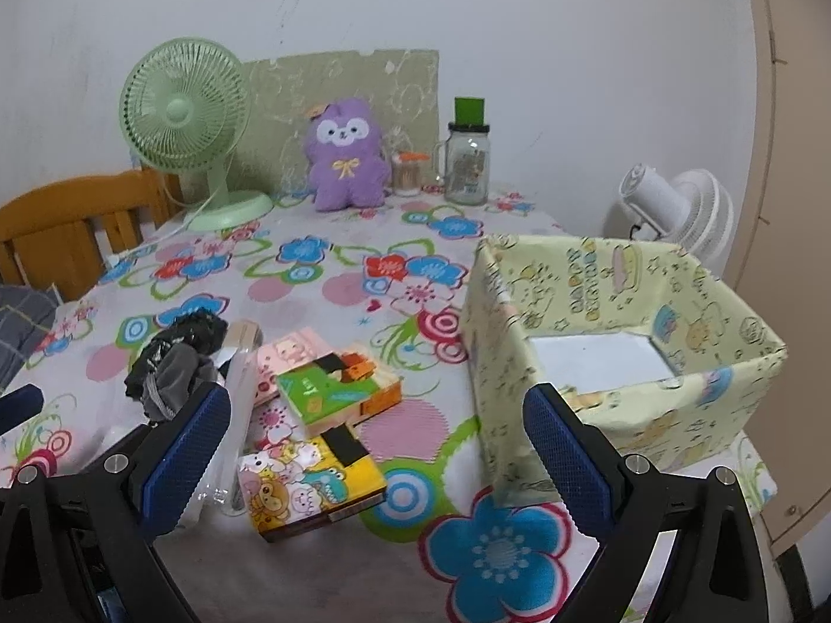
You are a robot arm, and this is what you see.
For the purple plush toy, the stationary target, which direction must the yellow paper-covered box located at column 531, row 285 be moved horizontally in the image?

Left

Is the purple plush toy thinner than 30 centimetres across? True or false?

True

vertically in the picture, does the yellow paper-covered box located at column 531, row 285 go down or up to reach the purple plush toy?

Up

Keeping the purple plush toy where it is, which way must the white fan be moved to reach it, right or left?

Left

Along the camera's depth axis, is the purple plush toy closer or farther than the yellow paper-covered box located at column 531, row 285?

Farther

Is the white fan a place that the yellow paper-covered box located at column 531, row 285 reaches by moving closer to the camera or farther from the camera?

Farther

